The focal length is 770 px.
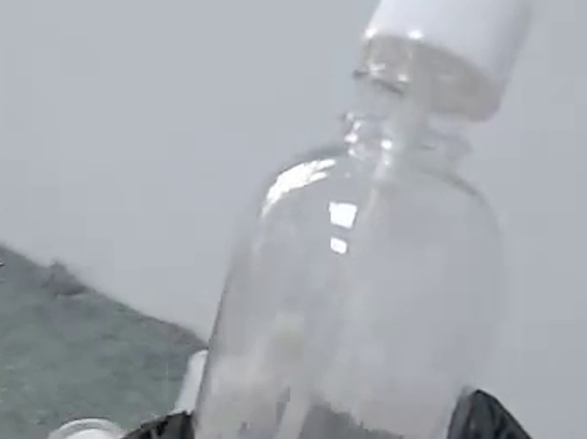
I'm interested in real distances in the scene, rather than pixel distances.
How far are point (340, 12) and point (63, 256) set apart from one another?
1.207 feet

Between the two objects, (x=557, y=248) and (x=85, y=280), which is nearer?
(x=557, y=248)

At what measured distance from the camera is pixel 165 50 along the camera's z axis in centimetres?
64.0

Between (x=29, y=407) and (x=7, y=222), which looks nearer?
(x=29, y=407)

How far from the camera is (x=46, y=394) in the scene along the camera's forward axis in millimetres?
579

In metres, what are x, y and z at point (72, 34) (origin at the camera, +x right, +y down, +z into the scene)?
(-0.190, -0.159, 0.683)

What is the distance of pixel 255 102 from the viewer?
610 mm

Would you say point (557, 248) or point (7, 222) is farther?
point (7, 222)

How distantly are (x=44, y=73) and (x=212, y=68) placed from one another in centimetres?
18.1

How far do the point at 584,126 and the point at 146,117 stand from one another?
355 millimetres

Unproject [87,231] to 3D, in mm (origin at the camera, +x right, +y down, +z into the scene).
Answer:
(-191, 11, 723)

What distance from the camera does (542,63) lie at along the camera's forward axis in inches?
19.71

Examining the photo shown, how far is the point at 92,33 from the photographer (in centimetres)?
67.2

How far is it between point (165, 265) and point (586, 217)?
0.36m

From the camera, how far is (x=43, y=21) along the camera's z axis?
2.279 ft

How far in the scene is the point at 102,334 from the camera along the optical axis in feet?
2.15

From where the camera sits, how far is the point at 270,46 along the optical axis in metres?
0.59
